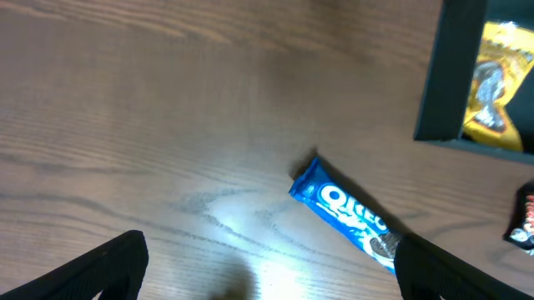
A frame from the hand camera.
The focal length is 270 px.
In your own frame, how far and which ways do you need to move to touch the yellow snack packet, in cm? Move 26.3 cm to the right, 2.9 cm up and 24.1 cm forward.
